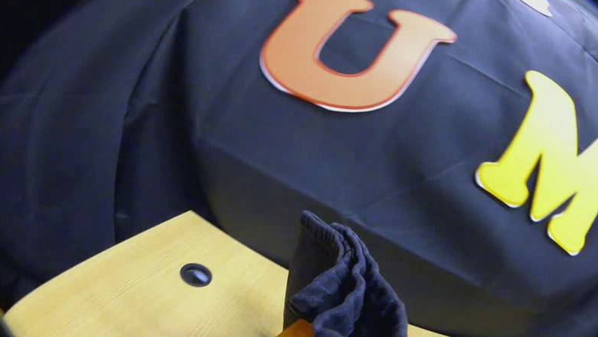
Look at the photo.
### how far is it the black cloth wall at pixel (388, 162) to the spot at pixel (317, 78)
It comes to 19.6 cm.

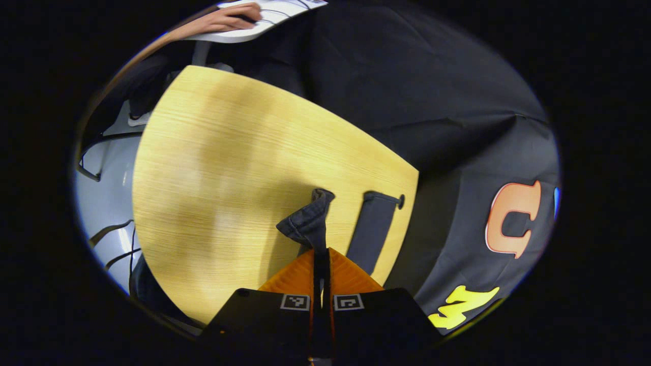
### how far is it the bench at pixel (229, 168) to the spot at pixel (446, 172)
It comes to 66.5 cm.

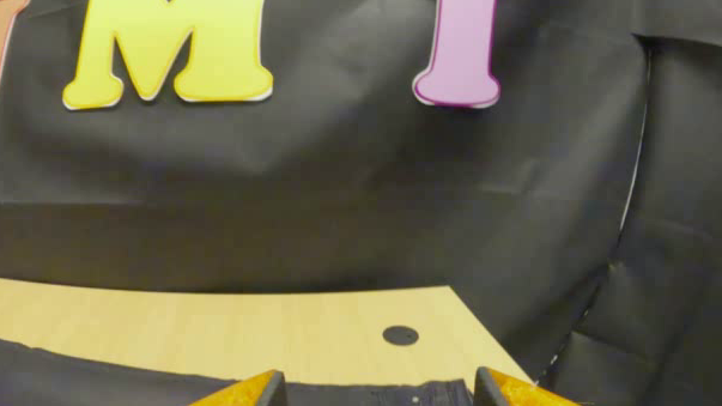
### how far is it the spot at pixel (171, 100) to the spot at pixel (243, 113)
It comes to 11.8 cm.

